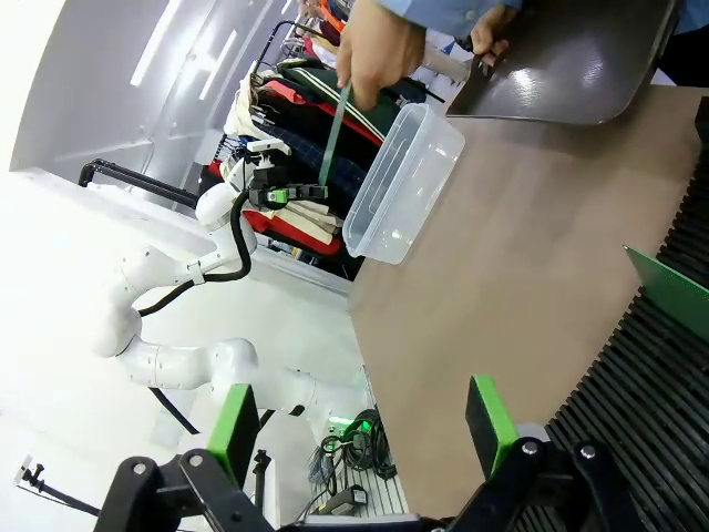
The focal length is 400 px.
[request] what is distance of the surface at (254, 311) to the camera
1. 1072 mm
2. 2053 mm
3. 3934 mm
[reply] 2
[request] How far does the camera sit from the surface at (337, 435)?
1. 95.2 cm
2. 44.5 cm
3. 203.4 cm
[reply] 1
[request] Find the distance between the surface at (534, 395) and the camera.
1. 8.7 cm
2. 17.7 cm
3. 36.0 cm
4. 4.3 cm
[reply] 3
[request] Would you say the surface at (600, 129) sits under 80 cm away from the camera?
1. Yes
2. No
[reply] 1
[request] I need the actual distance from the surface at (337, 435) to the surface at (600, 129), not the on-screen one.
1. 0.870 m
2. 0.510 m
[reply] 1
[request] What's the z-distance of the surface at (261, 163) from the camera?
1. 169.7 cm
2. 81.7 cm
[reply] 2
